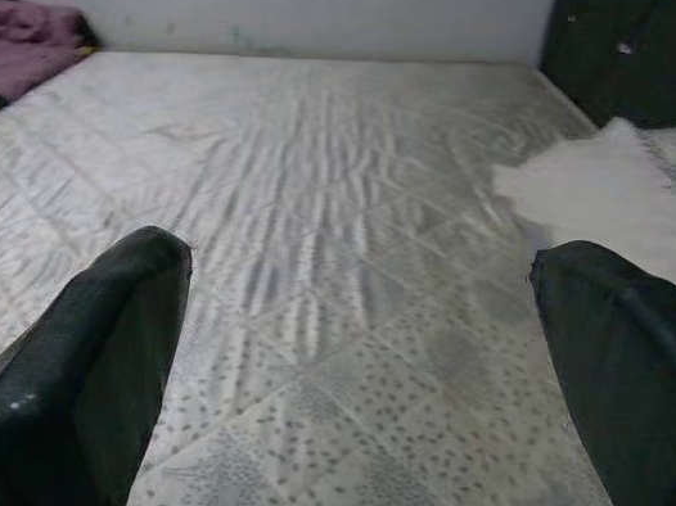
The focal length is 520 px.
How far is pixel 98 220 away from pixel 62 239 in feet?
0.198

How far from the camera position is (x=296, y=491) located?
0.458 meters

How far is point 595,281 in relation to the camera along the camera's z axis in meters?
0.083

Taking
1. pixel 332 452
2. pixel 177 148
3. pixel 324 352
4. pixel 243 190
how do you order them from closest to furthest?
pixel 332 452, pixel 324 352, pixel 243 190, pixel 177 148

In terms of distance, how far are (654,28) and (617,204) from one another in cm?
53.2

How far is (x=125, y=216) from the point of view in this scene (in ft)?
2.571

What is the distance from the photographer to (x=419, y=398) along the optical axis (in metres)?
0.543

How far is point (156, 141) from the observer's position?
3.258 ft

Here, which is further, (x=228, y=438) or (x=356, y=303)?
(x=356, y=303)

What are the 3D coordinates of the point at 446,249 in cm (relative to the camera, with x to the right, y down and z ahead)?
(15.4, -0.5, 75.3)

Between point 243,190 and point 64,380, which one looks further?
point 243,190

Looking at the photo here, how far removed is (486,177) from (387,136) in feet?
0.735

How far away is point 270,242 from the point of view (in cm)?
74.4

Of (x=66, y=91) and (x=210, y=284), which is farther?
(x=66, y=91)

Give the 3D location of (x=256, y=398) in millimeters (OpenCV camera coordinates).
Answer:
(-83, 147, 532)

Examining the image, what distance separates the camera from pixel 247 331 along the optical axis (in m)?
0.604

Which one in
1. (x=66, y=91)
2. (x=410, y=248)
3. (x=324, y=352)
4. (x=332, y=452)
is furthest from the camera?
(x=66, y=91)

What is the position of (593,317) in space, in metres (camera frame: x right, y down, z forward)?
(0.040, 0.010, 0.083)

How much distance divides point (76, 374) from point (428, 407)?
0.509m

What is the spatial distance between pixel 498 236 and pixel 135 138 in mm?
700

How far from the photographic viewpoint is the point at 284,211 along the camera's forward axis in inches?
31.93

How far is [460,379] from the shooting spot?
0.567 m

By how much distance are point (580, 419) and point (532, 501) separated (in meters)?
0.436
